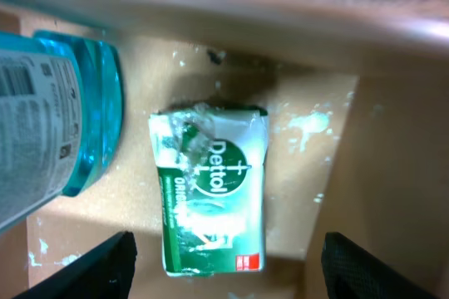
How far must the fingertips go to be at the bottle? About 8.0 centimetres.
